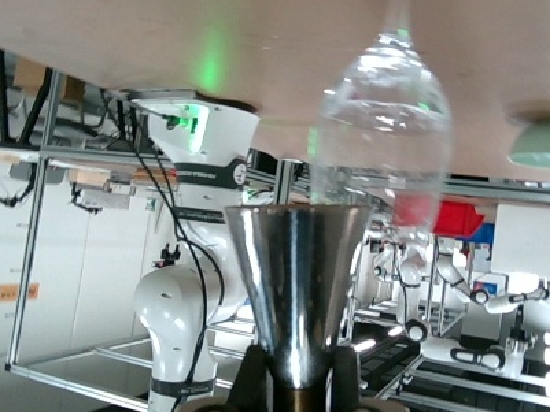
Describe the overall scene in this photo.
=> The view appears upside down, with a brown tabletop along the top and a clear wine glass on it. A gripper holds a shiny metal cup in front, and a white robot arm is mounted to the table behind it. More white robot arms and metal framing can be seen in the background of the room.
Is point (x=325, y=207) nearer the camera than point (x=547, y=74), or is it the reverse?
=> point (x=325, y=207)
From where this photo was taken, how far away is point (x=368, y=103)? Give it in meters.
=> 0.275 m
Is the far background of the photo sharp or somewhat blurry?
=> Somewhat blurry
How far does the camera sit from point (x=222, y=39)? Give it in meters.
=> 0.598 m
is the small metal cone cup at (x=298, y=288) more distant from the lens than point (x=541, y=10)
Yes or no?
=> no
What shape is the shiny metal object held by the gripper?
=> It is a cone-like shape that flares out toward its open rim.
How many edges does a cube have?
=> A cube has twelve edges.
